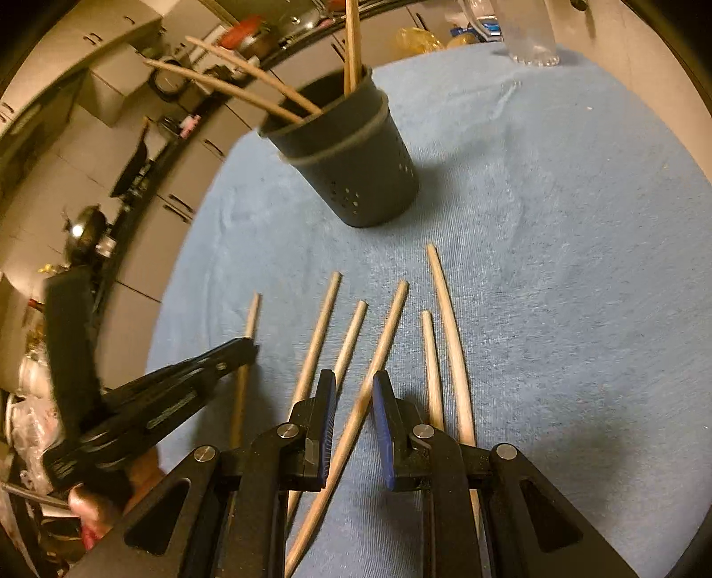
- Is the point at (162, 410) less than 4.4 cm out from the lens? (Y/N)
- N
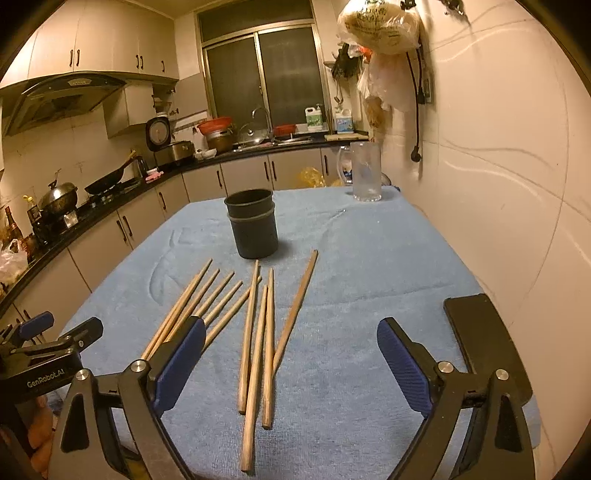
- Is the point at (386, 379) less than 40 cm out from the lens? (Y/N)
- Y
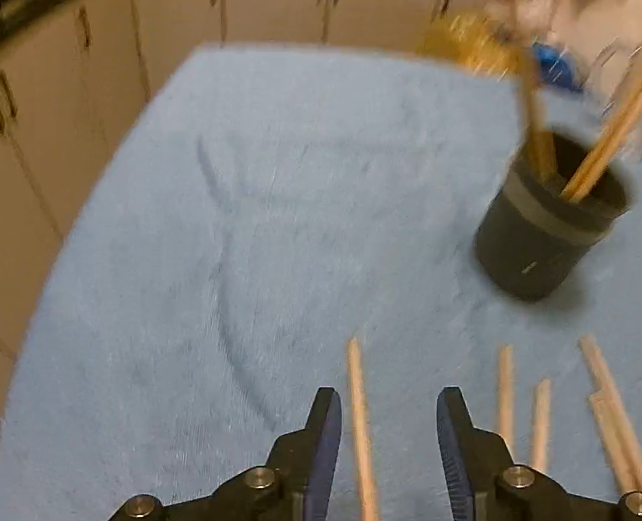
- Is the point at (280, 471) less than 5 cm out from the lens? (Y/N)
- N
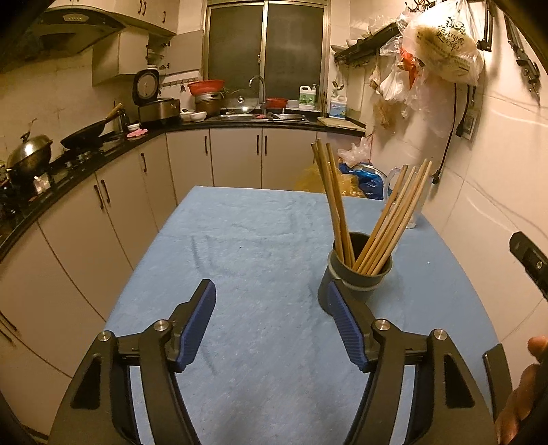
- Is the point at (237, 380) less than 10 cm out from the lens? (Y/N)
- N
